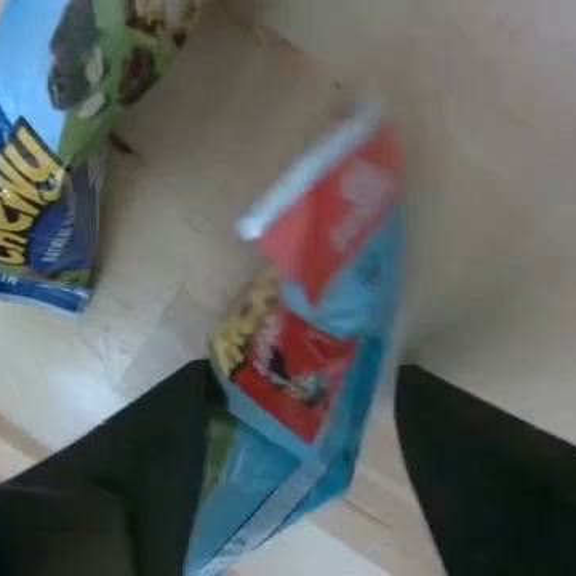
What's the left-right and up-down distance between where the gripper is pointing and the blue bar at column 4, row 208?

left by 0.049 metres, up by 0.039 metres

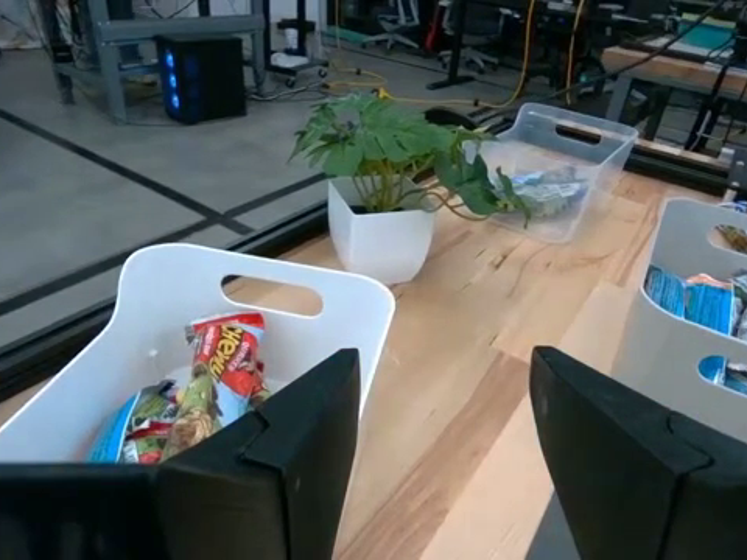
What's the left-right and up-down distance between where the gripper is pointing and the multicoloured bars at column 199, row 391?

left by 0.101 metres, down by 0.065 metres

